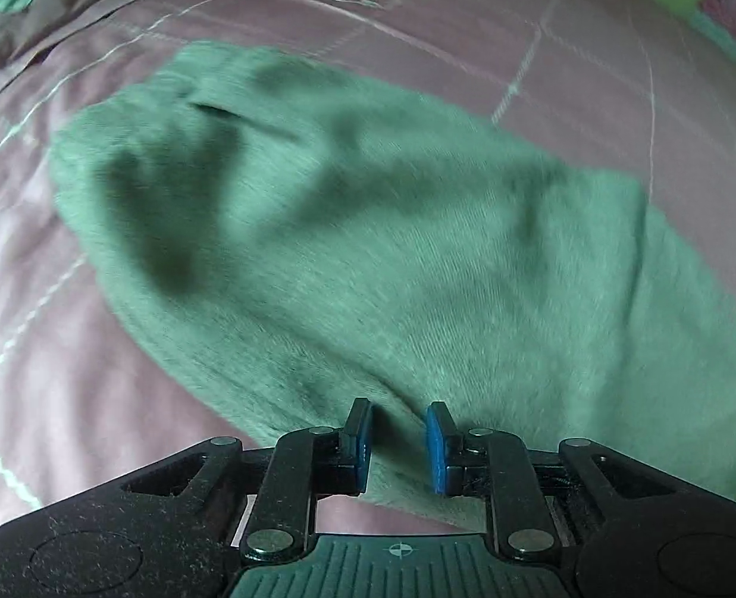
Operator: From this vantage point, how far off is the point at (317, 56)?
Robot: about 32.5 centimeters
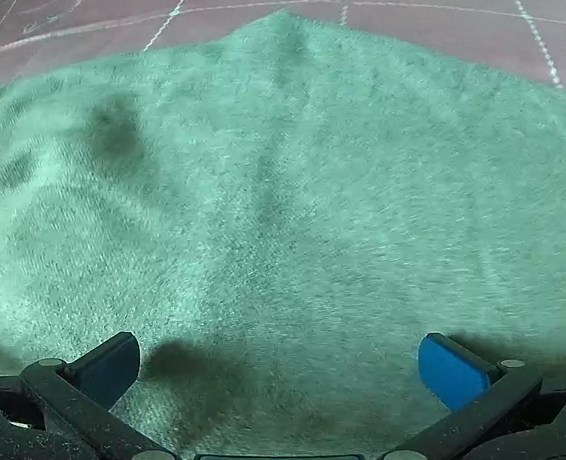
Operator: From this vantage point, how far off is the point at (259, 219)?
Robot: about 18.7 centimeters
